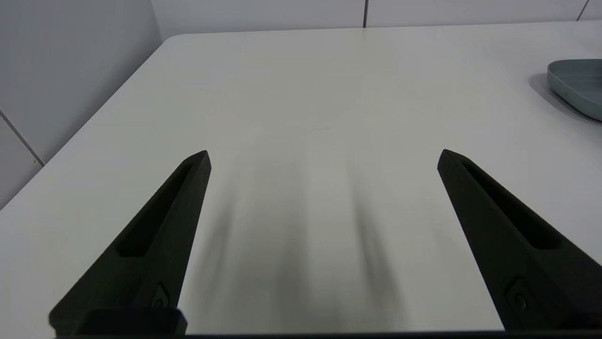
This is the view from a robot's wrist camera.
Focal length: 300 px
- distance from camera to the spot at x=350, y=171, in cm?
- The range from the camera to the spot at x=350, y=171 is 27.3 cm.
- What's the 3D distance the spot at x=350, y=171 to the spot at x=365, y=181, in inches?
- The Euclidean distance from the spot at x=350, y=171 to the spot at x=365, y=181 measures 0.7 in.
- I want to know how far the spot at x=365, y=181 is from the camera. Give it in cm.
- Along the camera's viewing axis, the spot at x=365, y=181 is 26.1 cm out.
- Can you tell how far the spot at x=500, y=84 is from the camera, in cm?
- Measured from the camera, the spot at x=500, y=84 is 38.6 cm away.
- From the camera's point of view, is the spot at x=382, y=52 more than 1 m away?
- no
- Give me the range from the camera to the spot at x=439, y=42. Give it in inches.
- The spot at x=439, y=42 has a depth from the camera of 19.9 in.
